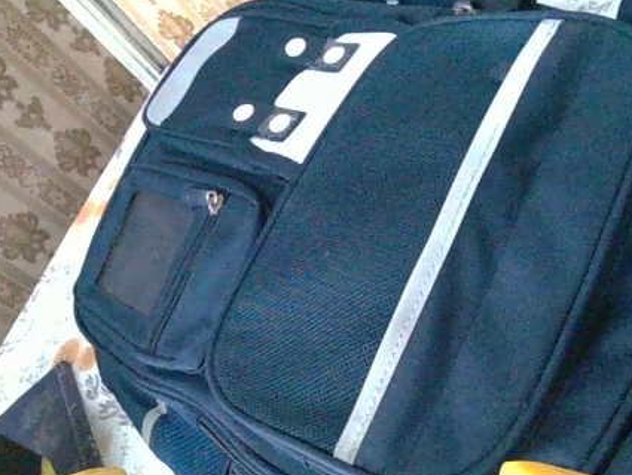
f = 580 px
Measured from the camera, the point at (492, 258) is 0.224 meters away.
The depth of the point at (336, 228) is 0.279 meters.
In camera coordinates, the point at (516, 326) has a depth of 0.208 meters.
Out of the point at (362, 283) and the point at (37, 164), closest to the camera is the point at (362, 283).
Measured from the camera, the point at (46, 237) is 0.769 meters away.
The Euclidean distance from the point at (205, 457) to the point at (336, 228) measures 0.161 meters.
The point at (205, 457) is at a depth of 0.332 meters.
